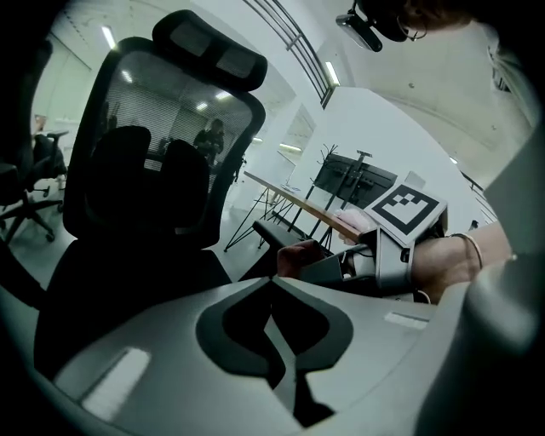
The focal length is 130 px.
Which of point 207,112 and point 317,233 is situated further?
point 317,233

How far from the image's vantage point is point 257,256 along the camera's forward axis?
1284 millimetres

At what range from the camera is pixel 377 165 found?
5.636 feet

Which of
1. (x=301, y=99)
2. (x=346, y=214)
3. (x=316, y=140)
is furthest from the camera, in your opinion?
(x=316, y=140)

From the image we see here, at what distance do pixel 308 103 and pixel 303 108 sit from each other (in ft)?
0.475

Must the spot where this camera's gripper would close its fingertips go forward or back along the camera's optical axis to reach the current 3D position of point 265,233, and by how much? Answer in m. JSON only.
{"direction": "forward", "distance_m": 0.186}

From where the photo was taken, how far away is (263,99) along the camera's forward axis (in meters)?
2.535

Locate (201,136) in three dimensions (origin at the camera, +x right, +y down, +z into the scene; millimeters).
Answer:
(-192, -217, 295)

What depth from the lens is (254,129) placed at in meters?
0.390

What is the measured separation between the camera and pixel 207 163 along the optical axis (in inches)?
12.83

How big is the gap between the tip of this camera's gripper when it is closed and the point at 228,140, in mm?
404

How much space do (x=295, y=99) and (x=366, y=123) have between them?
1412 mm

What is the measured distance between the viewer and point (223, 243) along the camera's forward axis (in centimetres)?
121.9

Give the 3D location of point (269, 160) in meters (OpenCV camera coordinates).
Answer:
(-0.036, -0.988, 2.200)

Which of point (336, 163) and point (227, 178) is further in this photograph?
point (336, 163)

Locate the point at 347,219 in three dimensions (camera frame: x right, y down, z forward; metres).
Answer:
(0.486, 0.024, 0.759)

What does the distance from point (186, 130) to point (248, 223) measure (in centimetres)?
169.5

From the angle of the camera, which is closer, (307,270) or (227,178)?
(307,270)

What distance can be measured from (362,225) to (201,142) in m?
0.906

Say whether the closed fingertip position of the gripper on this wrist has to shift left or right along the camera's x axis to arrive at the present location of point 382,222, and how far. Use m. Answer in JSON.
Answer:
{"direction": "right", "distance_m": 0.100}

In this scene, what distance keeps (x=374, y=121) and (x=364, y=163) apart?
3.703 ft

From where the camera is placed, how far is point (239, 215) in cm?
206.6

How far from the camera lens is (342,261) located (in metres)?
0.123

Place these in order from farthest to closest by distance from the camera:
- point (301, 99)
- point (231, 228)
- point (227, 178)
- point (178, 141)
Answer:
point (301, 99) > point (231, 228) > point (227, 178) > point (178, 141)

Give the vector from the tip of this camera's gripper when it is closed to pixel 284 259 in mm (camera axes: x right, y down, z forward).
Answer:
(13, 17, 89)

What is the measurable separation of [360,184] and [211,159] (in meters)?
1.977

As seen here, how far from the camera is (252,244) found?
1452 mm
